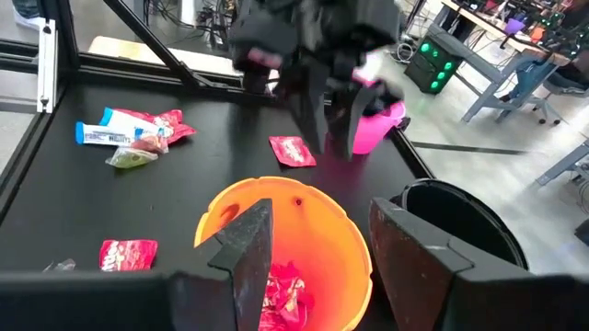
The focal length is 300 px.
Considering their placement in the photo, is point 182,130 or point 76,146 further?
point 182,130

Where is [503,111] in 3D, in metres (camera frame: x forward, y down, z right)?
(3.515, -0.624, 2.478)

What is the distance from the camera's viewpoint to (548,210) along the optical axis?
2425 millimetres

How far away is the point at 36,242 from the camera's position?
346 mm

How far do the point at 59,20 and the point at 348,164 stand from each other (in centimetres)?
57.6

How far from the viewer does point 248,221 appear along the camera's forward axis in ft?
0.276

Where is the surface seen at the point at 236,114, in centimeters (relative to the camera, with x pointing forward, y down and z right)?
(63.9, -10.6, -12.3)

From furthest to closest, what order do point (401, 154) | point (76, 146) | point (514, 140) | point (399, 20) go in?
point (514, 140) > point (401, 154) > point (76, 146) > point (399, 20)

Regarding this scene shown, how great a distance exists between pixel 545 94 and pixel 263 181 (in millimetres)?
5021

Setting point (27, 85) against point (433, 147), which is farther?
point (433, 147)

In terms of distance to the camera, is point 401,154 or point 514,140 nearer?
point 401,154

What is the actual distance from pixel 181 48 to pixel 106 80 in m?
1.938

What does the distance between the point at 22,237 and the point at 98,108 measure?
0.263 m

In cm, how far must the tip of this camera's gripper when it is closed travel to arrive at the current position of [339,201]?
45.0

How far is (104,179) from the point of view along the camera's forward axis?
1.415 ft

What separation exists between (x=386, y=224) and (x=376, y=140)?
1.922ft

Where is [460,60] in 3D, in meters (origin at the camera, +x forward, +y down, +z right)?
(3.139, -1.099, 1.755)

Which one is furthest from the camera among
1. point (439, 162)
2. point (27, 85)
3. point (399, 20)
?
point (439, 162)

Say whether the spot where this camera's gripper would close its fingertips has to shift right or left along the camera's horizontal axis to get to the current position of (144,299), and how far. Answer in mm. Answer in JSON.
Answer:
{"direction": "left", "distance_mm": 28}

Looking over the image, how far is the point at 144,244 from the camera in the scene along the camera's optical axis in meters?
0.359

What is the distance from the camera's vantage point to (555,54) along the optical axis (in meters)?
2.821

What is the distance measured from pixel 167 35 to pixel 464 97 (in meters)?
3.315

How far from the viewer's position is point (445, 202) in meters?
0.469

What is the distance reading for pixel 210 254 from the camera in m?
0.065

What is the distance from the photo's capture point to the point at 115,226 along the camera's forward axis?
0.388 metres

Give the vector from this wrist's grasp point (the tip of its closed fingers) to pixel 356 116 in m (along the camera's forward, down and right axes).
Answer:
(0.184, -0.066, 0.051)

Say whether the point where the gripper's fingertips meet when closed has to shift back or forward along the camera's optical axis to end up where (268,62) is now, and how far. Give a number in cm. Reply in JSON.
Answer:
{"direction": "forward", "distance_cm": 15.6}
